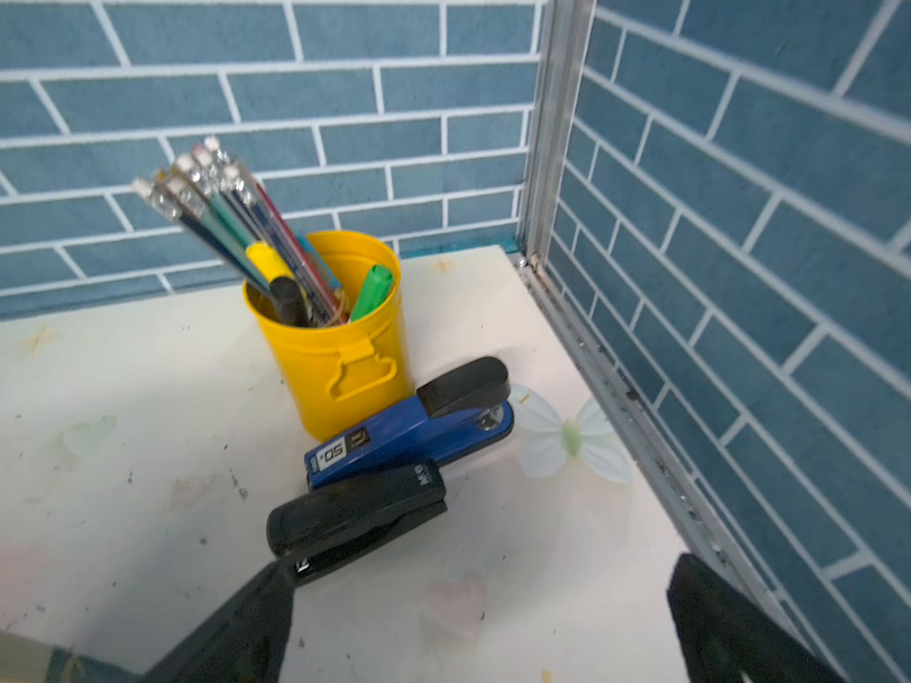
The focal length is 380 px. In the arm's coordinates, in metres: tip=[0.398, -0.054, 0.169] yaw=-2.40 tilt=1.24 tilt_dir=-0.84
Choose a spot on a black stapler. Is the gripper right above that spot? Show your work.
Black stapler: at (356, 510)
Where the gripper would land: (460, 671)
Gap right in the image ≈ -0.061 m
Gap up in the image ≈ 0.061 m
Image right, in the arm's axes = (cos(yaw), sin(yaw)) = (cos(-2.40), sin(-2.40)) = (-0.737, -0.675)
Image up, in the arm's axes = (-sin(yaw), cos(yaw)) = (0.675, -0.737)
Move = gap right × image right + gap up × image up = -0.061 × (-0.737, -0.675) + 0.061 × (0.675, -0.737) = (0.086, -0.004) m
New position = tip + move = (0.398, -0.054) + (0.086, -0.004) = (0.484, -0.058) m
Distance to move = √(0.086² + (-0.004)²) = 0.086 m
Lined up (within 0.02 m)? 0.086 ≥ 0.02, so no
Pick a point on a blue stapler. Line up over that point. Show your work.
Blue stapler: at (410, 432)
Where the gripper would land: (460, 671)
Gap right in the image ≈ -0.036 m
Gap up in the image ≈ 0.110 m
Image right, in the arm's axes = (cos(yaw), sin(yaw)) = (cos(-2.40), sin(-2.40)) = (-0.737, -0.675)
Image up, in the arm's axes = (-sin(yaw), cos(yaw)) = (0.675, -0.737)
Move = gap right × image right + gap up × image up = -0.036 × (-0.737, -0.675) + 0.110 × (0.675, -0.737) = (0.101, -0.057) m
New position = tip + move = (0.398, -0.054) + (0.101, -0.057) = (0.499, -0.111) m
Distance to move = √(0.101² + (-0.057)²) = 0.116 m
Lined up to begin with (within 0.02 m)? 0.116 ≥ 0.02, so no
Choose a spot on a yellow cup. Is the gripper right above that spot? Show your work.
Yellow cup: at (344, 361)
Where the gripper would land: (460, 671)
Gap right in the image ≈ -0.070 m
Gap up in the image ≈ 0.118 m
Image right, in the arm's axes = (cos(yaw), sin(yaw)) = (cos(-2.40), sin(-2.40)) = (-0.737, -0.675)
Image up, in the arm's axes = (-sin(yaw), cos(yaw)) = (0.675, -0.737)
Move = gap right × image right + gap up × image up = -0.070 × (-0.737, -0.675) + 0.118 × (0.675, -0.737) = (0.131, -0.040) m
New position = tip + move = (0.398, -0.054) + (0.131, -0.040) = (0.529, -0.094) m
Distance to move = √(0.131² + (-0.040)²) = 0.137 m
Lined up (within 0.02 m)? 0.137 ≥ 0.02, so no
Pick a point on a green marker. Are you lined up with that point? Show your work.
Green marker: at (371, 288)
Where the gripper would land: (460, 671)
Gap right in the image ≈ -0.055 m
Gap up in the image ≈ 0.144 m
Image right, in the arm's axes = (cos(yaw), sin(yaw)) = (cos(-2.40), sin(-2.40)) = (-0.737, -0.675)
Image up, in the arm's axes = (-sin(yaw), cos(yaw)) = (0.675, -0.737)
Move = gap right × image right + gap up × image up = -0.055 × (-0.737, -0.675) + 0.144 × (0.675, -0.737) = (0.138, -0.069) m
New position = tip + move = (0.398, -0.054) + (0.138, -0.069) = (0.536, -0.123) m
Distance to move = √(0.138² + (-0.069)²) = 0.154 m
Lined up (within 0.02 m)? 0.154 ≥ 0.02, so no
